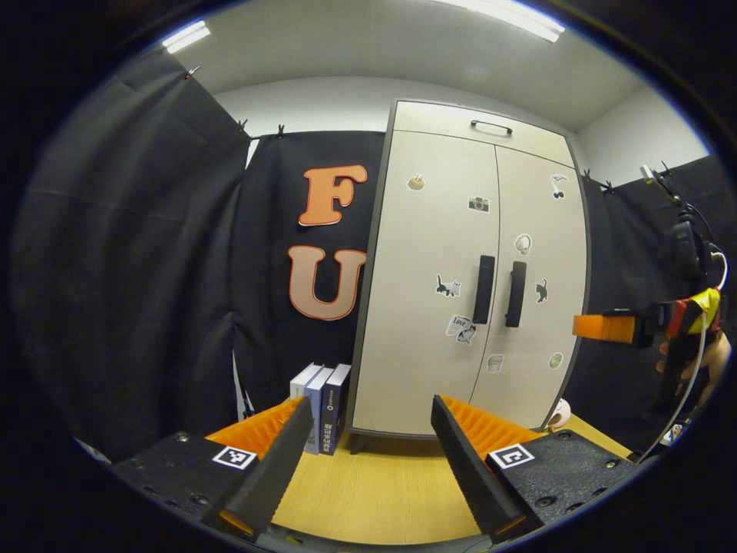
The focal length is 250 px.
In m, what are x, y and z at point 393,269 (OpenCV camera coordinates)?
(0.051, -0.015, 0.499)

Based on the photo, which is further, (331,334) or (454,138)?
(331,334)

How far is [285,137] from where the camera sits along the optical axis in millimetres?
1016

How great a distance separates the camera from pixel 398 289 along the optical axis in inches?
19.54

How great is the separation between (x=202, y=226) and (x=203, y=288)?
0.274 meters

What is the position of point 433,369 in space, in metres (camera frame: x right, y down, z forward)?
(0.141, 0.230, 0.486)

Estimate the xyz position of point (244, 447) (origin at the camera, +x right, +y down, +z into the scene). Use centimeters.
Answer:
(-5.6, 8.6, 7.3)

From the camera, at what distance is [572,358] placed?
0.434 m

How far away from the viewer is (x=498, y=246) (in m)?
0.478

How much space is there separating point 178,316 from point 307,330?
0.548 m

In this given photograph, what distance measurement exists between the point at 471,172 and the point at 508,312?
0.365 meters

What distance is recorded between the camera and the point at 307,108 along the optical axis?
3.186ft

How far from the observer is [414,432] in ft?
1.615

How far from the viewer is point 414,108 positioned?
51.5cm

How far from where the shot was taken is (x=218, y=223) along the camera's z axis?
2.836 ft

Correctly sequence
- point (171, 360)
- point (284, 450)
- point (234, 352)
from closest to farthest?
point (284, 450) < point (171, 360) < point (234, 352)

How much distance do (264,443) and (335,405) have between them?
0.509m

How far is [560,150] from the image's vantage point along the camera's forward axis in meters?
0.461

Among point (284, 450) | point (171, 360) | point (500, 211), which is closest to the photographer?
point (284, 450)

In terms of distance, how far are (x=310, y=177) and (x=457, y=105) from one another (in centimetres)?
72.7

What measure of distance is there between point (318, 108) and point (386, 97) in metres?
0.355

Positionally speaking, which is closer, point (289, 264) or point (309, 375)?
point (309, 375)

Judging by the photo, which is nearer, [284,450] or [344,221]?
[284,450]
